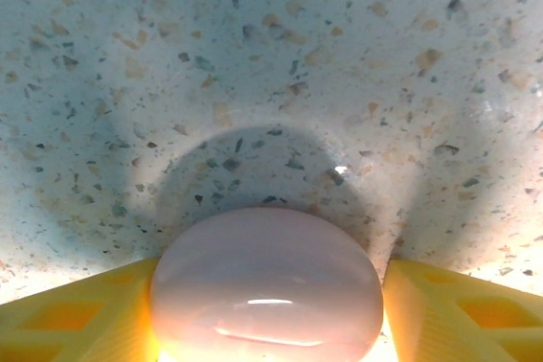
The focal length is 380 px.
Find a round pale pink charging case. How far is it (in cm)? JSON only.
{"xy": [260, 285], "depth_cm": 6.9}
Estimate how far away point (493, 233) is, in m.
0.083
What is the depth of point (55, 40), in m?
0.062
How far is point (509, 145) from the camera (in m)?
0.071
